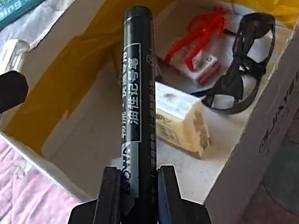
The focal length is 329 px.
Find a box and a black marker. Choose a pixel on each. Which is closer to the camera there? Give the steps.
Box: pixel (278, 101), depth ≈ 21.6 cm
Black marker: pixel (137, 80), depth ≈ 13.4 cm
Compare the depths: 13.4 < 21.6
Answer: black marker
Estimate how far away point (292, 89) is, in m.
0.241
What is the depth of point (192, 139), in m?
0.281
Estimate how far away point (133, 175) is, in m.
0.115
